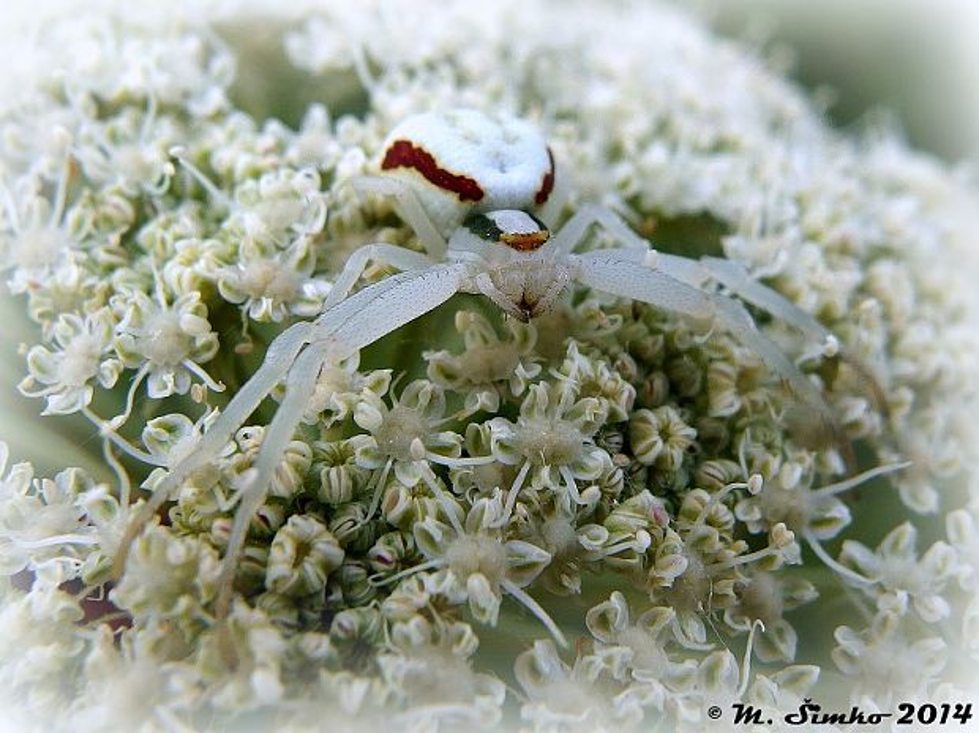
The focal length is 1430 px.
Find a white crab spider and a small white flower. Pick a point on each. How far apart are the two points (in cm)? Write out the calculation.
White crab spider: pixel (471, 255), depth ≈ 4.3 cm
Small white flower: pixel (73, 362), depth ≈ 4.2 cm
Difference across the image ≈ 1.2 cm
Depth difference = 4.3 - 4.2 = 0.1 cm
Total distance = √(difference across the image² + depth difference²) = √(1.2² + 0.1²) = 1.2 cm
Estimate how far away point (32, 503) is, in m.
0.040
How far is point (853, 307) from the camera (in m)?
0.050
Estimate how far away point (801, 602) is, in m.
0.043
